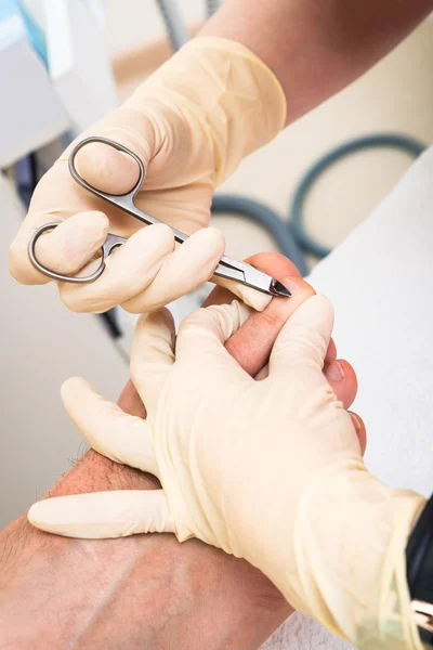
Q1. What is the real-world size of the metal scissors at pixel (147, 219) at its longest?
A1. Around 121mm long.

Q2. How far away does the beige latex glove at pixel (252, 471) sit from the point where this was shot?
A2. It's roughly 340mm from the lens.

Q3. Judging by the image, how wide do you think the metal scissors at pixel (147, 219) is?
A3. Something like 59mm.

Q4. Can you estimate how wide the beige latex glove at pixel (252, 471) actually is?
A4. Probably around 116mm.

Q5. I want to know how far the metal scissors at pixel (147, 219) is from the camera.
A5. 407mm, roughly.

